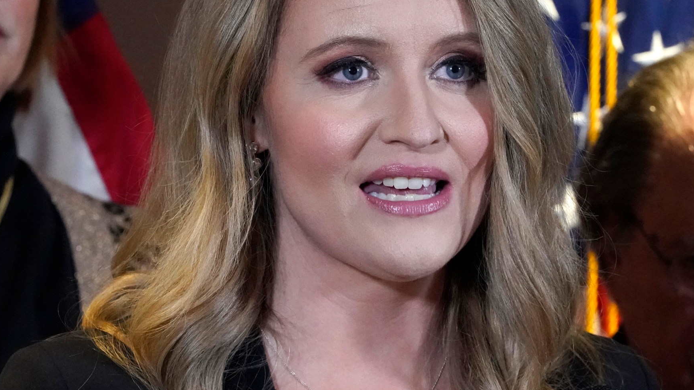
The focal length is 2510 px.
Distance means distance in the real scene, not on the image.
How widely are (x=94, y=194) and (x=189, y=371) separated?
2.38 m

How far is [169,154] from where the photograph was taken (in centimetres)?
342

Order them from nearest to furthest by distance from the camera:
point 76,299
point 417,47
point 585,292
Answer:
1. point 417,47
2. point 585,292
3. point 76,299

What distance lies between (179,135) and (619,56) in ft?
3.87

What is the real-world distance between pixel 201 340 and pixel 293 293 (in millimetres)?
199

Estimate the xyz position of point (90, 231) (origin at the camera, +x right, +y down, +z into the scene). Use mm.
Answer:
(-518, 73, 5053)

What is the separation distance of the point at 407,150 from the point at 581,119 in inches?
52.4

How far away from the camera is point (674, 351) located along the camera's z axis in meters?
4.09

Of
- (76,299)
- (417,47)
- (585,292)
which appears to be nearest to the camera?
(417,47)

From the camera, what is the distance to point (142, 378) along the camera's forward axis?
312 centimetres

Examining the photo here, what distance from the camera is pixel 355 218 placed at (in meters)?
3.08

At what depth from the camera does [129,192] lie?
216 inches

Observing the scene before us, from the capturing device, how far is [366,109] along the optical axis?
3.06m

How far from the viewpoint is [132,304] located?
11.0ft

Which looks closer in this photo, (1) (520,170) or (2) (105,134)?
(1) (520,170)

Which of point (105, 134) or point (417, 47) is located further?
point (105, 134)

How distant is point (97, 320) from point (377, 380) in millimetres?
381

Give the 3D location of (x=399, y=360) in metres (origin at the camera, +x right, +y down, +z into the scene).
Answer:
(0.07, 0.22, 3.38)

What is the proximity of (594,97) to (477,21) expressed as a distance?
1.20 metres

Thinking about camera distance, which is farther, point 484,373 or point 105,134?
point 105,134

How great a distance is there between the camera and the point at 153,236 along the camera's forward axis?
3444 mm

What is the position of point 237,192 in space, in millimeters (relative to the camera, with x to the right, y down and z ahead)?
(-144, -3, 3291)

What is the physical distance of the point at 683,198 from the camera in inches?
159
